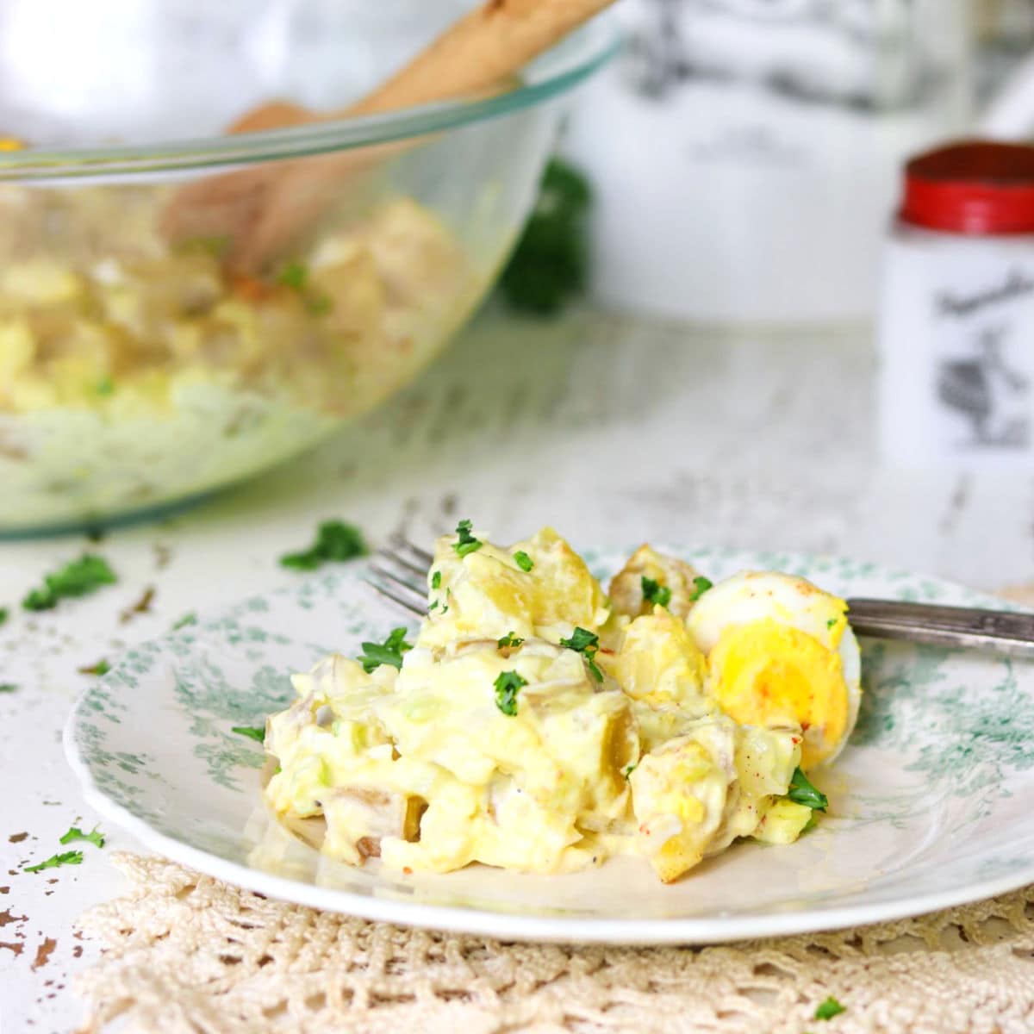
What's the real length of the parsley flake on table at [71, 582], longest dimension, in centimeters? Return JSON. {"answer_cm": 3.1}
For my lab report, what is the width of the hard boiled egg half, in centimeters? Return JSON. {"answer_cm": 4.1}
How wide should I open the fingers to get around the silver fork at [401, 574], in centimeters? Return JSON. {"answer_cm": 2.3}
